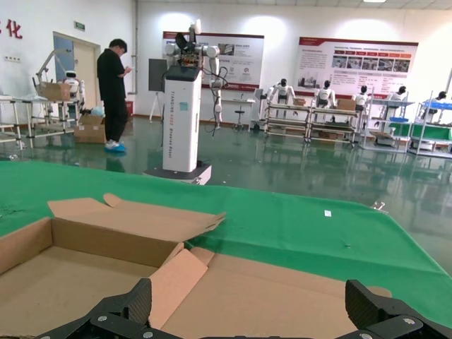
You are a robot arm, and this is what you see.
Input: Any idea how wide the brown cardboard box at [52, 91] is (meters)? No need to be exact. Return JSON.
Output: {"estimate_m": 0.29}
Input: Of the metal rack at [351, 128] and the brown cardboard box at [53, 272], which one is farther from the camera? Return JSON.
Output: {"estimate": "metal rack"}
